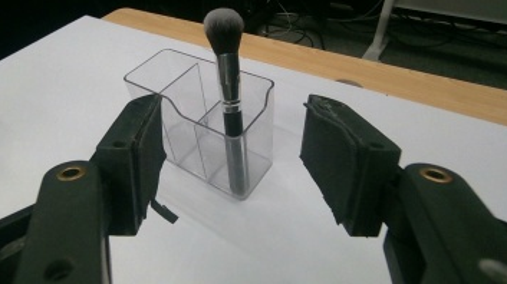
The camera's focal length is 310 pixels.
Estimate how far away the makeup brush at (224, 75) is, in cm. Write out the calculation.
Physical size ≈ 14.2 cm
Edges: (223, 9), (228, 178)
Size in pixels = √((228 − 223)² + (178 − 9)²) = 169 px
Depth = focal length × physical size ÷ size in pixels = 310 × 14.2 ÷ 169 = 26.0 cm
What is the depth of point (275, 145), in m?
0.337
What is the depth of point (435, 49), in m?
1.577
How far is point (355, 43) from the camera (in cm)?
171.6
